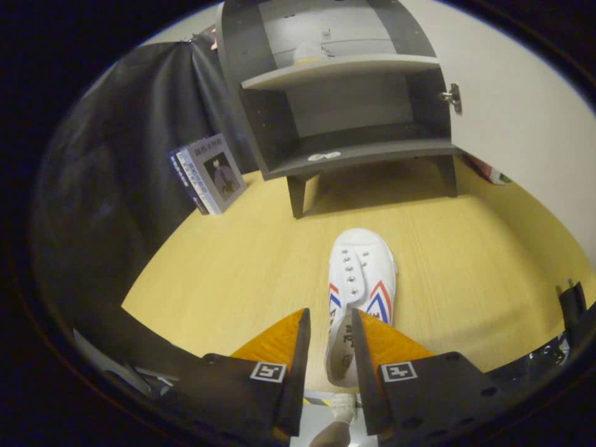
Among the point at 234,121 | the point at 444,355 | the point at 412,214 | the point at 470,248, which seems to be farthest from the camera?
the point at 234,121

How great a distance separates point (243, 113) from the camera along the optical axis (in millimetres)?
276

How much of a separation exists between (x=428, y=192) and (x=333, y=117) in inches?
14.53

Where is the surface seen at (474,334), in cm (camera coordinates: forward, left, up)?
(12.6, -18.7, -14.3)

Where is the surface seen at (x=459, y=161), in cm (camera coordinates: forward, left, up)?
(41.7, -44.2, 21.5)

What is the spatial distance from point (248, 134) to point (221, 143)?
330mm

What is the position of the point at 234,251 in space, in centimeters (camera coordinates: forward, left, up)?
(40.0, 13.2, -6.2)

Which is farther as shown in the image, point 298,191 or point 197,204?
point 197,204

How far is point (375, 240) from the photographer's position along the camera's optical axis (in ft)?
0.783

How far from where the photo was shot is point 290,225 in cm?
40.7

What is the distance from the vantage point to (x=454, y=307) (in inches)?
6.56

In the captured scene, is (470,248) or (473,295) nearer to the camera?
(473,295)

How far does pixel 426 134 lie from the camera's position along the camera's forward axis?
33.9 cm

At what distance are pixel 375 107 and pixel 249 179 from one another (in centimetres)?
52.2

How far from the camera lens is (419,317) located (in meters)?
0.178

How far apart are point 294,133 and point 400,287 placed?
503 mm

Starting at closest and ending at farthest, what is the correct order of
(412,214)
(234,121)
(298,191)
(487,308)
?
(487,308)
(412,214)
(298,191)
(234,121)

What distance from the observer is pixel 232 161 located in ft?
2.018

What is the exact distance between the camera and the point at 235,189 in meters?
0.628

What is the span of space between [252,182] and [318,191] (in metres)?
0.316

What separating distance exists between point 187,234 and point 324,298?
1.554 ft

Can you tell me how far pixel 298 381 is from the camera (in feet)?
0.200
